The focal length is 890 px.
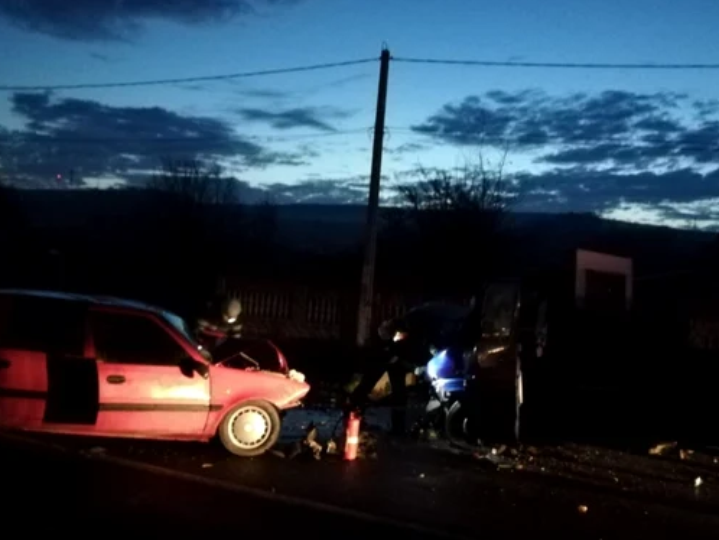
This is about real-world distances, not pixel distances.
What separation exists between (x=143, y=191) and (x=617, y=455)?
34.9m

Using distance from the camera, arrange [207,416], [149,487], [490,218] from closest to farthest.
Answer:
[149,487] < [207,416] < [490,218]

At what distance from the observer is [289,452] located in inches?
392

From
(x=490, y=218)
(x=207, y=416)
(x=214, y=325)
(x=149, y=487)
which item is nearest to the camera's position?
(x=149, y=487)

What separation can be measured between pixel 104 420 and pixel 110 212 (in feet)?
133

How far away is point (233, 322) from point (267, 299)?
210 inches

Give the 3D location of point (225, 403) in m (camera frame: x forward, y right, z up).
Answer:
(9.62, -1.45, -1.45)

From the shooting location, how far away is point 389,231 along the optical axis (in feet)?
110

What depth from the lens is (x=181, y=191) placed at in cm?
3811

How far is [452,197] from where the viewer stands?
3109cm

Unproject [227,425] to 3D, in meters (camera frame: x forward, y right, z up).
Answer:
(9.68, -1.45, -1.70)

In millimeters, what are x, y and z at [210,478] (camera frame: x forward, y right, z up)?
(8614, -1460, -2038)

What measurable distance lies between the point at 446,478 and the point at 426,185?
22941 mm

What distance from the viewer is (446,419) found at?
12024mm

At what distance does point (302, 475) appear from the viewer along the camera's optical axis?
906 cm

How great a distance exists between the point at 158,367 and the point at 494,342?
4.41m

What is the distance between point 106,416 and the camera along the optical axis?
29.8ft

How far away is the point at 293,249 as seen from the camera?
44486 millimetres

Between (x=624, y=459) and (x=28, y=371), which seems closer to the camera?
(x=28, y=371)

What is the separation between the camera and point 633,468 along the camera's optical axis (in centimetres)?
1032

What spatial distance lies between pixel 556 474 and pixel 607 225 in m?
45.5

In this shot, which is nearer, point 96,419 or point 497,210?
point 96,419

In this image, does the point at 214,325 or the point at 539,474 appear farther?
the point at 214,325
